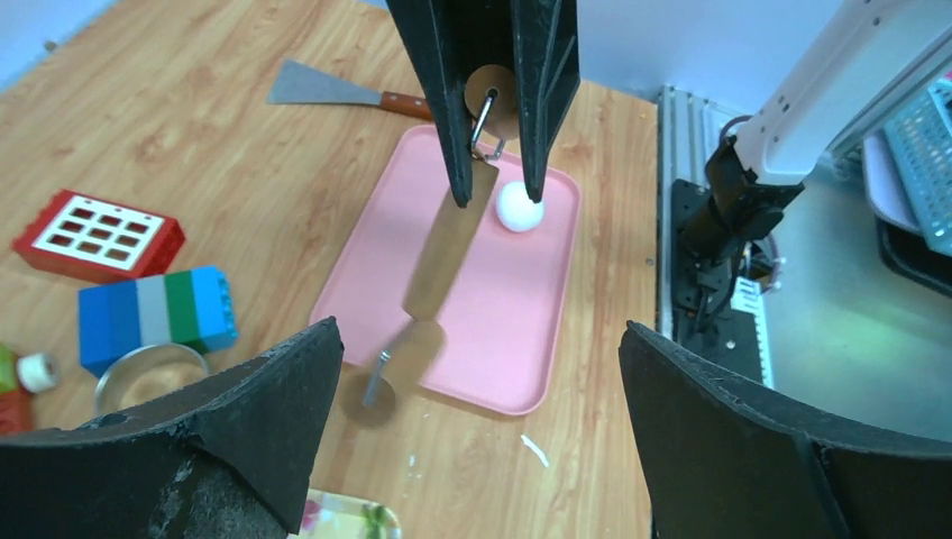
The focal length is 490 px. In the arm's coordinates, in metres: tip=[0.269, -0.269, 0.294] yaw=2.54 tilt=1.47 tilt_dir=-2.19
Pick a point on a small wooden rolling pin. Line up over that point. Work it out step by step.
Small wooden rolling pin: at (449, 240)
Going straight down, the gripper lands at: (415, 486)
Gap right in the picture ≈ -0.006 m (measured parallel to the ground, though from here the point appears right of the landing spot)
Gap up in the picture ≈ 0.069 m
Picture right, in the arm's axes = (cos(yaw), sin(yaw)) = (cos(2.54), sin(2.54)) = (-0.824, 0.566)
Picture up, in the arm's axes = (-sin(yaw), cos(yaw)) = (-0.566, -0.824)
Move = gap right · picture right + gap up · picture up = -0.006 · (-0.824, 0.566) + 0.069 · (-0.566, -0.824) = (-0.034, -0.060) m
Target = tip + move = (0.269, -0.269) + (-0.034, -0.060) = (0.235, -0.329) m
Distance to move = √((-0.034)² + (-0.060)²) = 0.069 m
Already lined up (within 0.02 m)? 0.069 ≥ 0.02, so no
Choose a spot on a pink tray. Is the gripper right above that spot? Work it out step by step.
Pink tray: at (505, 326)
Going straight down, the gripper lands at: (415, 486)
Gap right in the picture ≈ 0.076 m
Gap up in the picture ≈ 0.148 m
Picture right, in the arm's axes = (cos(yaw), sin(yaw)) = (cos(2.54), sin(2.54)) = (-0.824, 0.566)
Picture up, in the arm's axes = (-sin(yaw), cos(yaw)) = (-0.566, -0.824)
Move = gap right · picture right + gap up · picture up = 0.076 · (-0.824, 0.566) + 0.148 · (-0.566, -0.824) = (-0.146, -0.079) m
Target = tip + move = (0.269, -0.269) + (-0.146, -0.079) = (0.123, -0.348) m
Distance to move = √((-0.146)² + (-0.079)²) = 0.166 m
Lined up (within 0.02 m)? 0.166 ≥ 0.02, so no
